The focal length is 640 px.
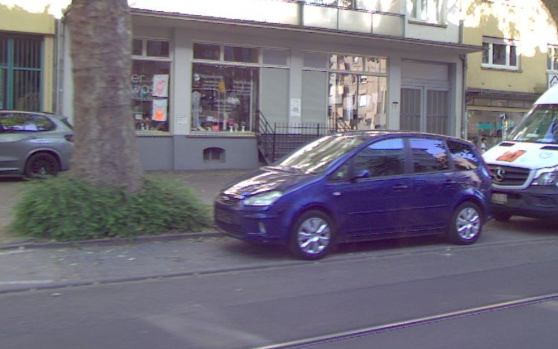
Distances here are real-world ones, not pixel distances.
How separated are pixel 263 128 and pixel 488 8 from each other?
39.3 feet

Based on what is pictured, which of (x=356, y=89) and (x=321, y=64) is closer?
(x=321, y=64)

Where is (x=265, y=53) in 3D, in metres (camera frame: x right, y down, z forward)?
(-0.45, -4.05, 22.27)

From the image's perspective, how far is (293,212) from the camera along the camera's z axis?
8.00 metres

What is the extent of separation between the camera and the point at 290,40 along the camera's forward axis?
22550 mm

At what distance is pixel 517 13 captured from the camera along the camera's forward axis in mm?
28085

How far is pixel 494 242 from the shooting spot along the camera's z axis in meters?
9.39

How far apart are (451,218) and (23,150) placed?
36.5 ft

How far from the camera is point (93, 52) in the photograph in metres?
9.05

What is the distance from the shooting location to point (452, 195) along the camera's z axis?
925 cm

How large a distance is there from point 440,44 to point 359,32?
434cm

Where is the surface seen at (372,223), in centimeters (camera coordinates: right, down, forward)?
(124, 62, 857)

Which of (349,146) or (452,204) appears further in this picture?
(452,204)

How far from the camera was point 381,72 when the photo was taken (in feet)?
81.5

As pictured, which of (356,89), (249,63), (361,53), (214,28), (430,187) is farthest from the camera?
(356,89)

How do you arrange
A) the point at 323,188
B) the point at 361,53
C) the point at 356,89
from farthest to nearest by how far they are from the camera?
the point at 356,89
the point at 361,53
the point at 323,188

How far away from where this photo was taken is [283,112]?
2277cm

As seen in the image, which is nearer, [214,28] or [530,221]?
[530,221]

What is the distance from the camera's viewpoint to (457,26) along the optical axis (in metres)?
26.3

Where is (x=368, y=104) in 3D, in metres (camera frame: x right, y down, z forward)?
(3.61, -2.74, 25.85)

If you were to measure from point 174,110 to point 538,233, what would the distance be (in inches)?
525

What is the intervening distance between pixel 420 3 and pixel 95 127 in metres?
19.9

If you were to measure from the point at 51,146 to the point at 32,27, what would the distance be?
4425 millimetres
